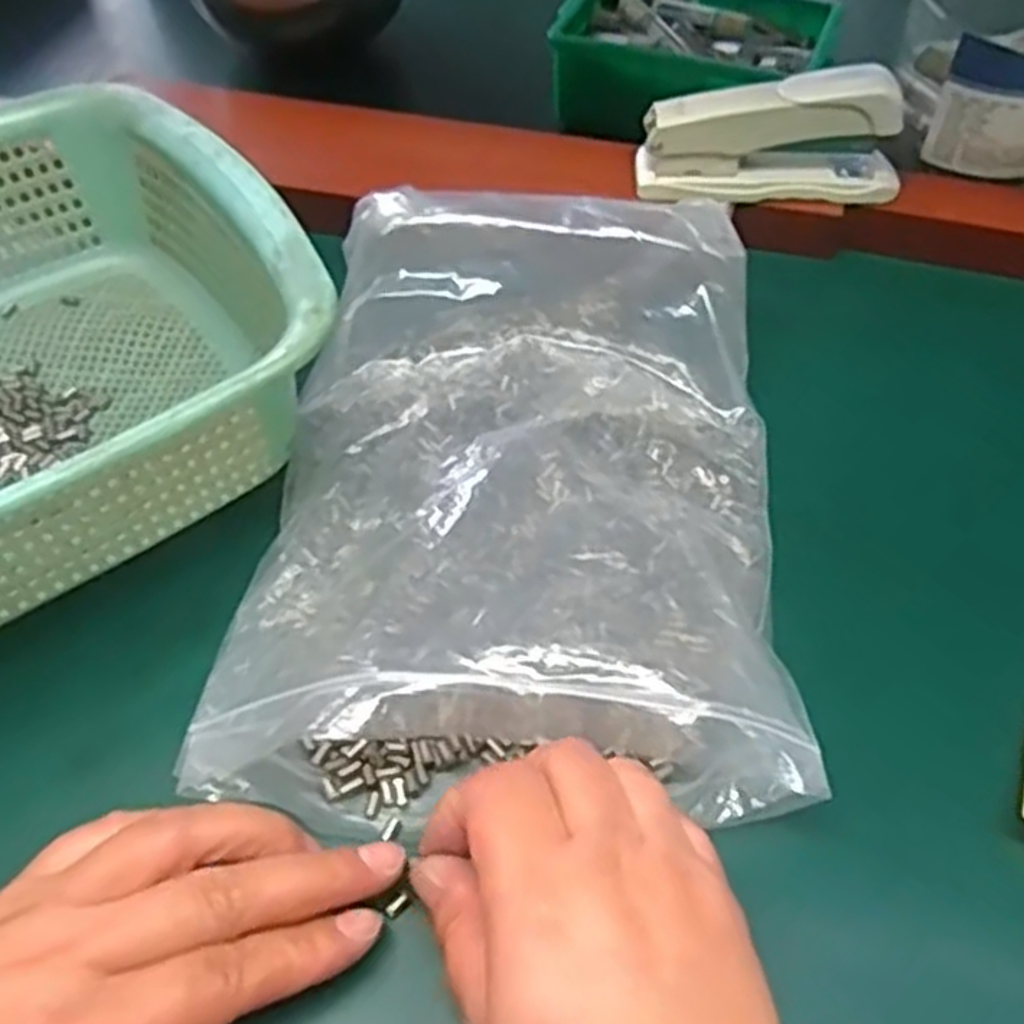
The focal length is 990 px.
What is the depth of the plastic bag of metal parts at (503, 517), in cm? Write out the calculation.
Edges: (176, 784), (830, 784)
Physical size ≈ 23.1 cm
Size in pixels = 830 − 176 = 654 px
Distance = focal length × physical size ÷ size in pixels = 990 × 23.1 ÷ 654 = 35.0 cm
